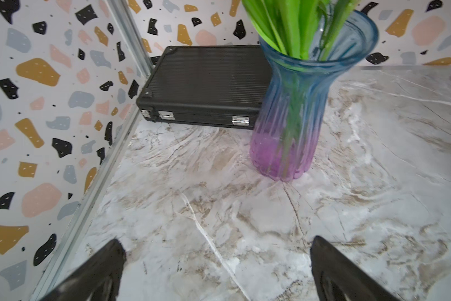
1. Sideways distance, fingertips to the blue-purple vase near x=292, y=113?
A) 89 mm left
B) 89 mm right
B)
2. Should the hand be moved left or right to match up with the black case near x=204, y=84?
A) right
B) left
B)
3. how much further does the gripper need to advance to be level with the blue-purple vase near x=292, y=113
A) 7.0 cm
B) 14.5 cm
B)
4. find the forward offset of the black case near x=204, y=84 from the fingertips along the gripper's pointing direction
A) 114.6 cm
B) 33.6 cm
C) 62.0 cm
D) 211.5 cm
B)
